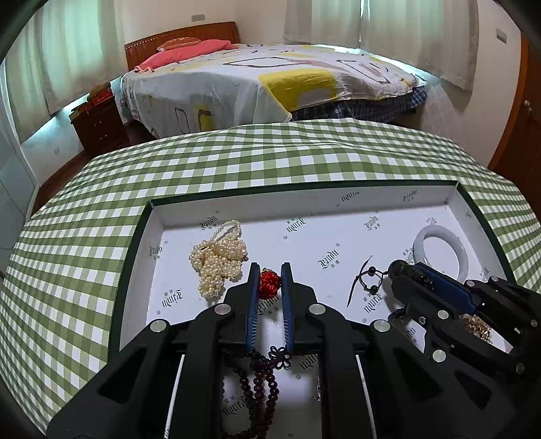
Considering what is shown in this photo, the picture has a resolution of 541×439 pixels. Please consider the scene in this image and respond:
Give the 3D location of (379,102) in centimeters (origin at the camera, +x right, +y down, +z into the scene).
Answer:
(40.6, -43.4, 61.9)

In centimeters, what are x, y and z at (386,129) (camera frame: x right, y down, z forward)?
(23.6, -18.0, 34.9)

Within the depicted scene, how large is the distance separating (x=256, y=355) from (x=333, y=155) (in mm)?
215

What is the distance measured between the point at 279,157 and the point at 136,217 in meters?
0.178

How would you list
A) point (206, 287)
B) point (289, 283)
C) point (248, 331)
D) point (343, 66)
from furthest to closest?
point (343, 66)
point (206, 287)
point (289, 283)
point (248, 331)

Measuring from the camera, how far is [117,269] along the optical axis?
15.3 centimetres

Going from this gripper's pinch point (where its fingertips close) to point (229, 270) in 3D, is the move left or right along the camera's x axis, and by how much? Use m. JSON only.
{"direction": "left", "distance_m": 0.031}

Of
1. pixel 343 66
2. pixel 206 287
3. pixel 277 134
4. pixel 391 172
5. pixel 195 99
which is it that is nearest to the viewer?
pixel 206 287

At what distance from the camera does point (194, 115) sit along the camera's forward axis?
0.529 meters

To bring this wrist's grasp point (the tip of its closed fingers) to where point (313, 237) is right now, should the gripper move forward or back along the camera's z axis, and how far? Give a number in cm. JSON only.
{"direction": "forward", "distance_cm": 3.9}

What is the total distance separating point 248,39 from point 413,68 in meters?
1.869

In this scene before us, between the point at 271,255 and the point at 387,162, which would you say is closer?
the point at 271,255

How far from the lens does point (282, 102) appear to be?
35.2cm

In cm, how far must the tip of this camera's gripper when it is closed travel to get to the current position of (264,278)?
1.0

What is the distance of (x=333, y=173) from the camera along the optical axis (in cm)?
21.9

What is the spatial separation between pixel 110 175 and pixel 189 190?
16.5 cm

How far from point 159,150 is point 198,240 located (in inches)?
7.82

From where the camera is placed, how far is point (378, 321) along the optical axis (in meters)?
0.066

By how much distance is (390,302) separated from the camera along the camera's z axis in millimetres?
128

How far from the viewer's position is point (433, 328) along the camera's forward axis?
0.227 ft

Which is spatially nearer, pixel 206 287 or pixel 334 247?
pixel 206 287

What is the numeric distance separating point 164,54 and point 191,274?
2.011 metres

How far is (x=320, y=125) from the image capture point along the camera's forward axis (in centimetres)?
34.2

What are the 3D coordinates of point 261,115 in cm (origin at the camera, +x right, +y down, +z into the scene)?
(-1.8, -19.1, 35.4)

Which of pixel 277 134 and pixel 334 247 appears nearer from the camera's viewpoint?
pixel 334 247

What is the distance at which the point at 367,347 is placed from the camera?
6.1 centimetres

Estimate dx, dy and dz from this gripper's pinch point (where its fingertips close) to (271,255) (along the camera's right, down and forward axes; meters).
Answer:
(0.000, -0.006, 0.030)
